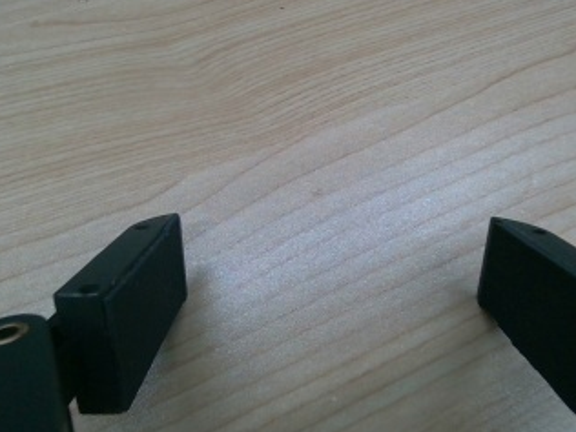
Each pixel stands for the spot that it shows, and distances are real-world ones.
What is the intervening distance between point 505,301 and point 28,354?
0.280ft

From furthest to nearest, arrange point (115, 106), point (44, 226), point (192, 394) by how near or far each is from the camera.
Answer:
point (115, 106)
point (44, 226)
point (192, 394)

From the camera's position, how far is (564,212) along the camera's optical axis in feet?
0.392

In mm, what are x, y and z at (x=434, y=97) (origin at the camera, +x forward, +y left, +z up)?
(141, -53, 43)

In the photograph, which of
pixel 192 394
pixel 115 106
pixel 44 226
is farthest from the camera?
pixel 115 106

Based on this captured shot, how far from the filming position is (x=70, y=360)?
63 millimetres

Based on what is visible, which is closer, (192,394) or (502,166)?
(192,394)

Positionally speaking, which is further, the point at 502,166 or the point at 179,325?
the point at 502,166

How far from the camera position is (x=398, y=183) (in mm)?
125

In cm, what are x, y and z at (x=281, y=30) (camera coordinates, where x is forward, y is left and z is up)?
(15.8, 0.3, 7.4)

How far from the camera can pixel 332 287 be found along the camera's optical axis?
11.1 centimetres

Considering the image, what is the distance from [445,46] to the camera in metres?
0.152

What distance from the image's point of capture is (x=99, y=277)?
6.6 centimetres

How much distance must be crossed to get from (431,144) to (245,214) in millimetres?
66

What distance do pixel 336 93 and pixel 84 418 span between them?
12.2 centimetres

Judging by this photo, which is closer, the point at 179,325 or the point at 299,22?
the point at 179,325

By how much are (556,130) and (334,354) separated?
0.355 feet

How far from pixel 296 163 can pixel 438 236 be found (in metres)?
0.050

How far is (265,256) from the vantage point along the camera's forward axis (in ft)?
0.380

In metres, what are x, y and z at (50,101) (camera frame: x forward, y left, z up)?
(0.142, 0.085, 0.041)

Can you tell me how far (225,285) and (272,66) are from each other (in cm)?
8.5

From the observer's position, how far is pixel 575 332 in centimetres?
6.3

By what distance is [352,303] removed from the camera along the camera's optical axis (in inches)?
4.30
